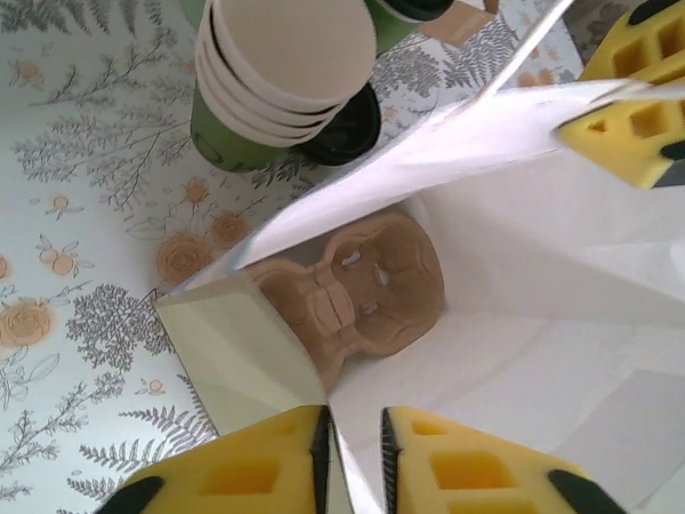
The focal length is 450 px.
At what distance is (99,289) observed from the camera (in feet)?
1.001

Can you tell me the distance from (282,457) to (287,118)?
20.1cm

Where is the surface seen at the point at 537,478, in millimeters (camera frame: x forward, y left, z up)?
(61, -27, -31)

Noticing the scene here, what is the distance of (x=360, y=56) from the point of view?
24.0 cm

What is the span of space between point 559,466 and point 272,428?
0.047 meters

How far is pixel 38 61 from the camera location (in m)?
0.310

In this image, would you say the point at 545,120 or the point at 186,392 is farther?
the point at 186,392

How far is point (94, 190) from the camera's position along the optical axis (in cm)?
31.3

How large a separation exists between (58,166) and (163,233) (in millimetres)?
81

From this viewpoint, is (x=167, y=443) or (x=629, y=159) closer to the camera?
(x=629, y=159)

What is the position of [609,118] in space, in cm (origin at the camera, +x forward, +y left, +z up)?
(14.8, -9.0, 4.7)

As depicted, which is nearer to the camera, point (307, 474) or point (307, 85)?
point (307, 474)

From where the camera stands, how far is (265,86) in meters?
0.214

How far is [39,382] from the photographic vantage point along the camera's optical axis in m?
0.281

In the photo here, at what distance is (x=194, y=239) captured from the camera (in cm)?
34.0

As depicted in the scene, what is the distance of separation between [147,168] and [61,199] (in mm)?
61

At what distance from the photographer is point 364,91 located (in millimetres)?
395
